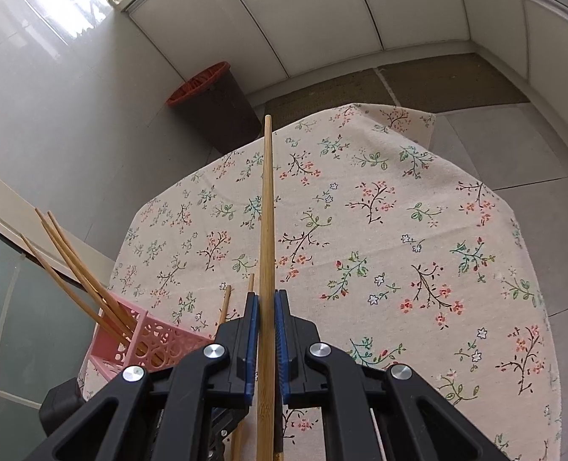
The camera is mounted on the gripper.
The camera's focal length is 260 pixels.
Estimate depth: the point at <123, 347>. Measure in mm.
217 millimeters
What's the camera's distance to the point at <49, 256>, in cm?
32.5 centimeters
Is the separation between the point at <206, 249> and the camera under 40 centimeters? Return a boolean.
True
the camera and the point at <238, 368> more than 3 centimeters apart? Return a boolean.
True
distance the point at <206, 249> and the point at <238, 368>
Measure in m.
0.276 meters
